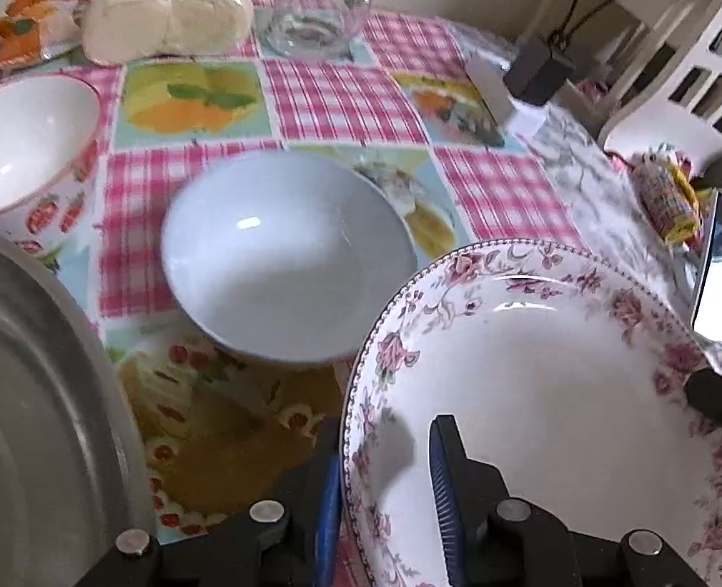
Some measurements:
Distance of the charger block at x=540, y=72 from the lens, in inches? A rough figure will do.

roughly 14 in

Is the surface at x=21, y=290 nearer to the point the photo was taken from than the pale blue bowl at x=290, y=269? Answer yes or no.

yes

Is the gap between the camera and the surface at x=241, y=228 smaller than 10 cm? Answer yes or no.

no

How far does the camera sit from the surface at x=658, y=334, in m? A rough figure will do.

roughly 0.17 m

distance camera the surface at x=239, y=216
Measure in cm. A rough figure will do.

roughly 21 cm

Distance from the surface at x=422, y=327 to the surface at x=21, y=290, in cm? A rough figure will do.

roughly 15 cm

